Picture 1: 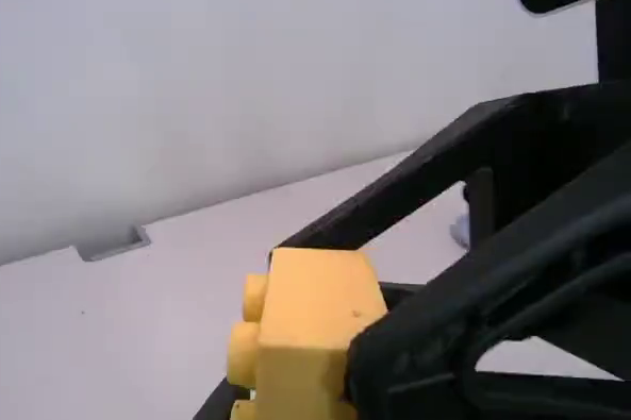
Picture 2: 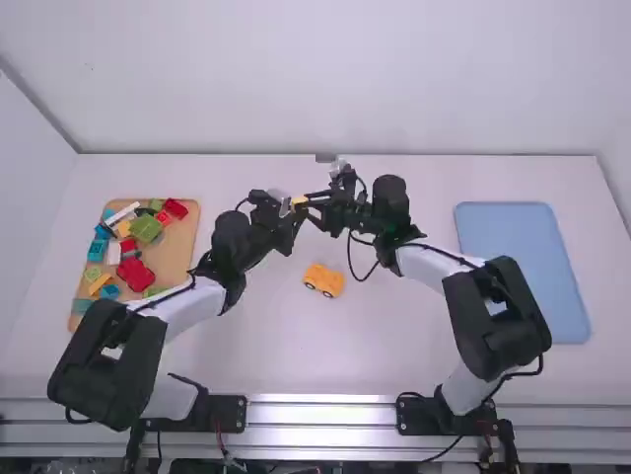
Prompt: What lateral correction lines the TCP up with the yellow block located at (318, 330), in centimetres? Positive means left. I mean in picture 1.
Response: -0.2

